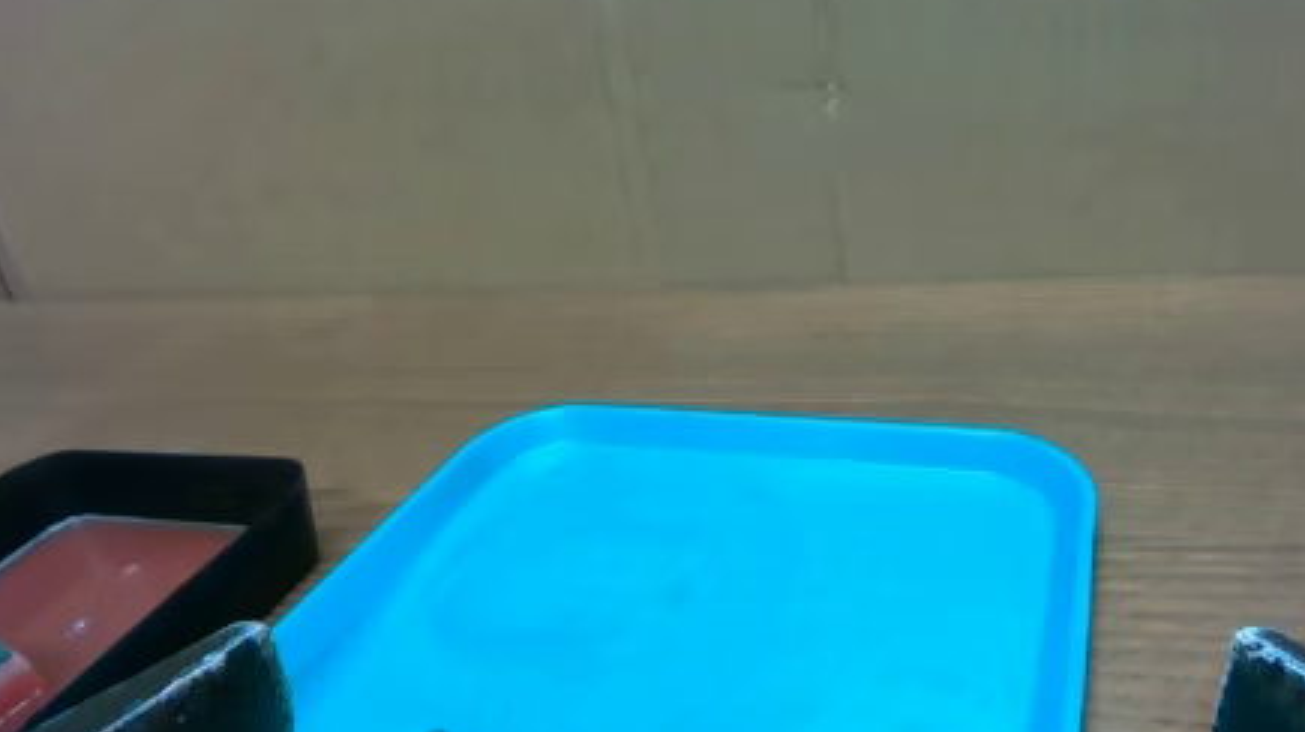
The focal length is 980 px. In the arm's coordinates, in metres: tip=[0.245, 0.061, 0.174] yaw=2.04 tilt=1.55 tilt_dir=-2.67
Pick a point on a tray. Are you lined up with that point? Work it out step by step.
Tray: pixel (700, 640)
Where the gripper would land if lowered vertically: below the picture
Gap right in the picture ≈ -0.047 m
Gap up in the picture ≈ 0.202 m
Picture right, in the arm's axes = (cos(yaw), sin(yaw)) = (cos(2.04), sin(2.04)) = (-0.452, 0.892)
Picture up, in the arm's axes = (-sin(yaw), cos(yaw)) = (-0.892, -0.452)
Move = gap right × picture right + gap up × picture up = -0.047 × (-0.452, 0.892) + 0.202 × (-0.892, -0.452) = (-0.159, -0.133) m
Target = tip + move = (0.245, 0.061) + (-0.159, -0.133) = (0.086, -0.072) m
Length of the move = √((-0.159)² + (-0.133)²) = 0.207 m
Lined up (within 0.02 m)? 0.207 ≥ 0.02, so no
